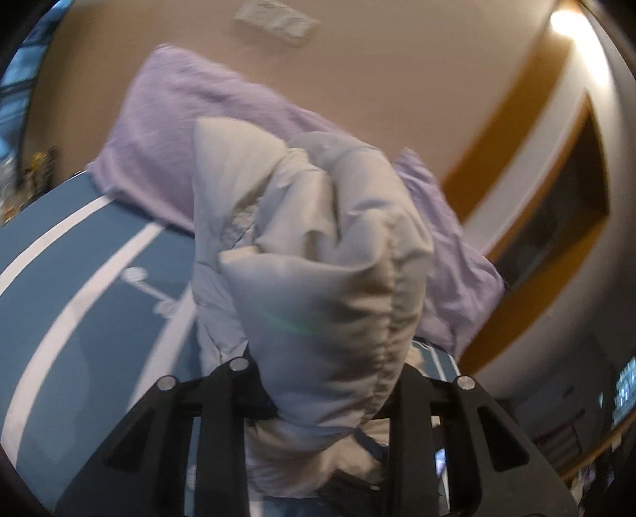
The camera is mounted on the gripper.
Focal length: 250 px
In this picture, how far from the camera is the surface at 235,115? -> approx. 36.5 centimeters
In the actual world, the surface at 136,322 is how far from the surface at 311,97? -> approx. 54.8 centimeters
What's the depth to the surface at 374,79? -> approx. 44.9 centimeters
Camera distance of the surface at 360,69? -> approx. 43.5 centimeters
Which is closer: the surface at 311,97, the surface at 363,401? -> the surface at 363,401
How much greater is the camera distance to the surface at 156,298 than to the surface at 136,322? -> approx. 4.5 centimeters
